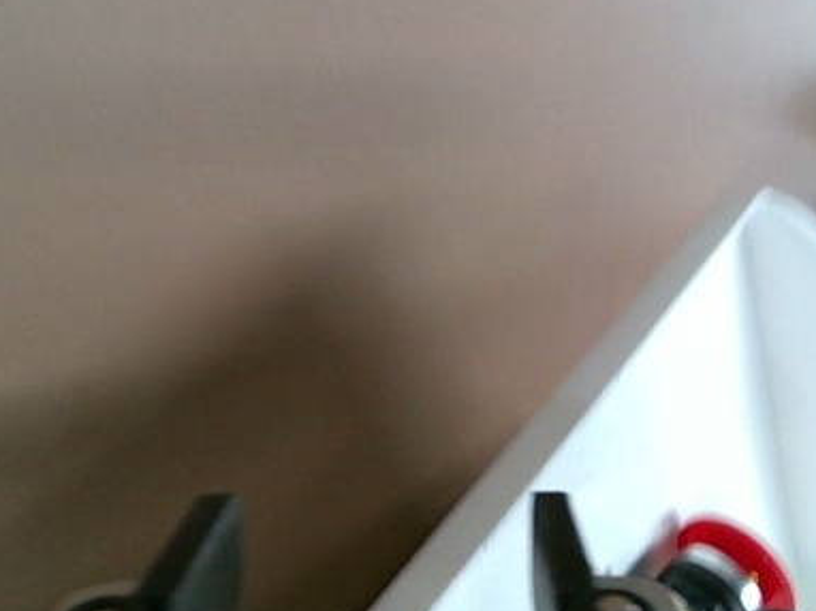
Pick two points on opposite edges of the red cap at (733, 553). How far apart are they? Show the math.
Physical span ~ 4.7 cm
Edge pixels: (686, 521), (794, 595)
Apparent span = sqrt((794 - 686)**2 + (595 - 521)**2) = 131 px
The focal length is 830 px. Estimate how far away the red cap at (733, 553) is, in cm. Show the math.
Depth = focal length * physical span / apparent span = 830 * 4.7 / 131 = 29.8 cm
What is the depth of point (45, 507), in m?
0.269
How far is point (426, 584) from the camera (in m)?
0.195
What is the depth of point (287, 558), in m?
0.348
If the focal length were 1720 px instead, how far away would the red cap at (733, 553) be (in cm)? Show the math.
Depth = focal length * physical span / apparent span = 1720 * 4.7 / 131 = 61.7 cm
